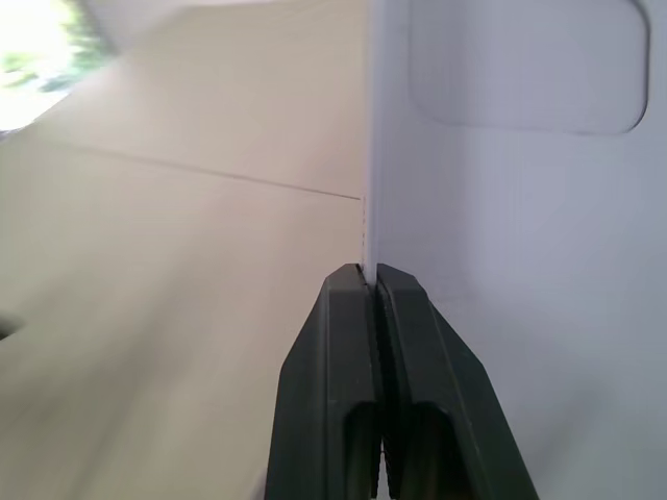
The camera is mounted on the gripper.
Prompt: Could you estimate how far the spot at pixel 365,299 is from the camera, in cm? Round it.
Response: 8 centimetres

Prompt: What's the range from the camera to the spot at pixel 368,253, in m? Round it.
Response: 0.10 metres

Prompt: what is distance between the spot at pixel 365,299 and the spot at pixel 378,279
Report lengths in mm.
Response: 8 millimetres

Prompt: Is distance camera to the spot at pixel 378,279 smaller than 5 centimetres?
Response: No

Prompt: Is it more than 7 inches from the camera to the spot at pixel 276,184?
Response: Yes

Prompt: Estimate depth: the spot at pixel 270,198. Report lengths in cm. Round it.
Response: 35 centimetres

